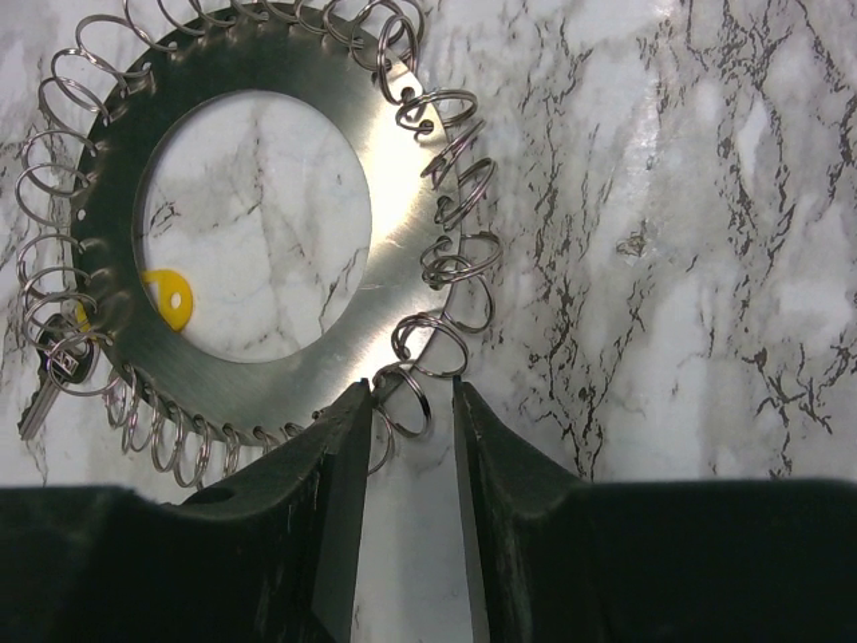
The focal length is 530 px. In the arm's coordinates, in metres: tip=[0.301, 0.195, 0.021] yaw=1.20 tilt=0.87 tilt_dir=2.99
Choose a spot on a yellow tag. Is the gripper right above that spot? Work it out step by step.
Yellow tag: at (174, 291)
Where the gripper would land: (418, 389)
Offset right in the image ≈ -0.086 m
Offset up in the image ≈ 0.031 m
Image right, in the arm's axes = (cos(yaw), sin(yaw)) = (cos(1.20), sin(1.20)) = (0.362, 0.932)
Image up, in the arm's axes = (-sin(yaw), cos(yaw)) = (-0.932, 0.362)
Move = offset right * image right + offset up * image up = -0.086 * (0.362, 0.932) + 0.031 * (-0.932, 0.362) = (-0.060, -0.069) m
Goal = tip + move = (0.301, 0.195) + (-0.060, -0.069) = (0.241, 0.126) m
Distance to move = sqrt((-0.060)^2 + (-0.069)^2) = 0.091 m
Lined up (within 0.02 m)? 0.091 >= 0.02, so no
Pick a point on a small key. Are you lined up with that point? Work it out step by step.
Small key: at (72, 367)
Where the gripper would land: (418, 389)
Offset right in the image ≈ -0.133 m
Offset up in the image ≈ 0.004 m
Image right, in the arm's axes = (cos(yaw), sin(yaw)) = (cos(1.20), sin(1.20)) = (0.362, 0.932)
Image up, in the arm's axes = (-sin(yaw), cos(yaw)) = (-0.932, 0.362)
Move = offset right * image right + offset up * image up = -0.133 * (0.362, 0.932) + 0.004 * (-0.932, 0.362) = (-0.052, -0.123) m
Goal = tip + move = (0.301, 0.195) + (-0.052, -0.123) = (0.249, 0.072) m
Distance to move = sqrt((-0.052)^2 + (-0.123)^2) = 0.134 m
Lined up (within 0.02 m)? 0.134 >= 0.02, so no
